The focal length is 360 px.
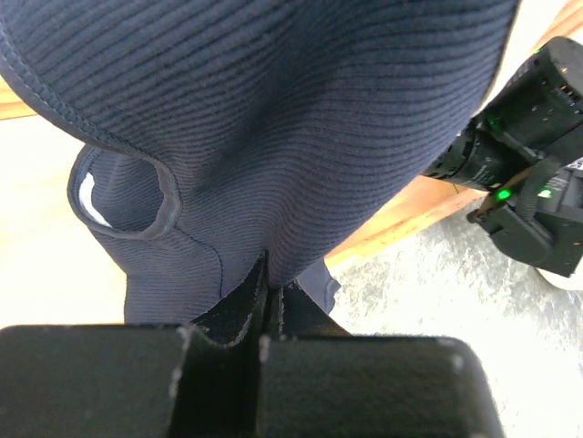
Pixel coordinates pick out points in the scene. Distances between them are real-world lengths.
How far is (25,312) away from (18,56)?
23.1 centimetres

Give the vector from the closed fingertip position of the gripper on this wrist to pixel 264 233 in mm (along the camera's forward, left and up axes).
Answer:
(-25, 3, 14)

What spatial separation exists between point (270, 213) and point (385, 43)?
63 mm

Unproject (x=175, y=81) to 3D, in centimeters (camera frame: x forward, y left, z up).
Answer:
(7.6, 2.4, 3.0)

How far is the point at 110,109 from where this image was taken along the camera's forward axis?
82mm

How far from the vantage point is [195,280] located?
0.171m

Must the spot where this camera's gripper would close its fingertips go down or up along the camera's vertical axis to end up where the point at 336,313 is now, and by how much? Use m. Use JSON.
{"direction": "down", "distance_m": 0.071}

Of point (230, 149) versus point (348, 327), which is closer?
point (230, 149)

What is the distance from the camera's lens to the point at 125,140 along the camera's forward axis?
92 mm

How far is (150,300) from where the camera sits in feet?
0.665

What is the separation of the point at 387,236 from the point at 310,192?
0.836 feet

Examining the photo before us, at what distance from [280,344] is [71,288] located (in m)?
0.280

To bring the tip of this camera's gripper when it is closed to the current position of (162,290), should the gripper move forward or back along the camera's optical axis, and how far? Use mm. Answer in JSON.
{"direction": "forward", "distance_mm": 43}

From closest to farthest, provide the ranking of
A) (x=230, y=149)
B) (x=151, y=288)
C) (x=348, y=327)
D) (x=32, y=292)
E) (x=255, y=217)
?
(x=230, y=149) → (x=255, y=217) → (x=151, y=288) → (x=32, y=292) → (x=348, y=327)

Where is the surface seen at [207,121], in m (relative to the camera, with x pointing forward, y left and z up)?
(0.086, 0.020, 0.024)

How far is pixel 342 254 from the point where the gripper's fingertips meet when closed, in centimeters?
16.6

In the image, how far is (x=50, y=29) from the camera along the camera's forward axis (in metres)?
0.072

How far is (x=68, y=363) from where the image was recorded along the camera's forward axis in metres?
0.032

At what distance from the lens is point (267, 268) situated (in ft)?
0.408

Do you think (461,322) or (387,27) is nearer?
(387,27)

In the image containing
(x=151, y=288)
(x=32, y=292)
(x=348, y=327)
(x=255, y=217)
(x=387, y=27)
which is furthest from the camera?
(x=348, y=327)

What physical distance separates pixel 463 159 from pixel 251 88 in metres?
0.238

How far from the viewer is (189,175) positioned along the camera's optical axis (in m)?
0.112

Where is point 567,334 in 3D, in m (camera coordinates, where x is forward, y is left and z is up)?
(0.468, -0.369, -0.150)

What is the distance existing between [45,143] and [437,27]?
31.7 cm

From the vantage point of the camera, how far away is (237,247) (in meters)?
0.139

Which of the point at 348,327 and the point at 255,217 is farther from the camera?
the point at 348,327
